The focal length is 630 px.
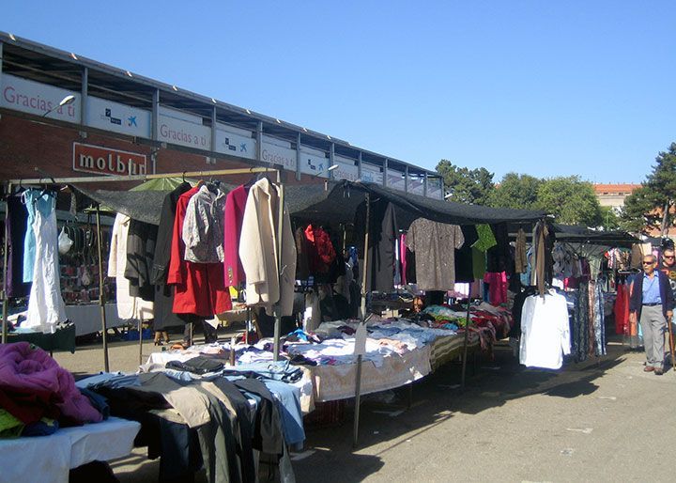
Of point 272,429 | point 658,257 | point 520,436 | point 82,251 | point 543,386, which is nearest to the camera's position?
point 272,429

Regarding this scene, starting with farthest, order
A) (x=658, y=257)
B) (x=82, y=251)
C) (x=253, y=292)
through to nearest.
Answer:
(x=658, y=257) → (x=82, y=251) → (x=253, y=292)

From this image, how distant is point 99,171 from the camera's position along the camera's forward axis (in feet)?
72.8

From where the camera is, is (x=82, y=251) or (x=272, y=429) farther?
(x=82, y=251)

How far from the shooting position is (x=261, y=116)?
3000 cm

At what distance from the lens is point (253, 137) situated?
30.2 m

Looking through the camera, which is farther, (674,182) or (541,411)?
(674,182)

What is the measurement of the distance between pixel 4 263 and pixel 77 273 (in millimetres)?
8304

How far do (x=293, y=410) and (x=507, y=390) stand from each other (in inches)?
205

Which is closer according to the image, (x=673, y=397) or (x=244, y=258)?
(x=244, y=258)

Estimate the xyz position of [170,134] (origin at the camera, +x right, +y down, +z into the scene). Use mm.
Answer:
(-6663, -4237, 25031)

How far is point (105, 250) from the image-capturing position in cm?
1306

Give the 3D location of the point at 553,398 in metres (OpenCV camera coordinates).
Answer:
(2.89, 2.11, 8.45)

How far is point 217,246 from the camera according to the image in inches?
220

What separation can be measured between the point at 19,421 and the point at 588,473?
4415 millimetres

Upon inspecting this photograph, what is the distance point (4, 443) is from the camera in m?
3.00

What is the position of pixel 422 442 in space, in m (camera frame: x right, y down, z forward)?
(0.85, 2.00, 6.30)

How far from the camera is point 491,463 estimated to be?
5574 mm

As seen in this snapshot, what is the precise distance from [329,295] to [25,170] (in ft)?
48.6

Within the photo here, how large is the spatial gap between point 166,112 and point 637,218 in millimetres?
46152

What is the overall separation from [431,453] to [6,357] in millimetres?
3933

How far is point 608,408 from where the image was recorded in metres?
7.86

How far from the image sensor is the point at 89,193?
21.0 feet
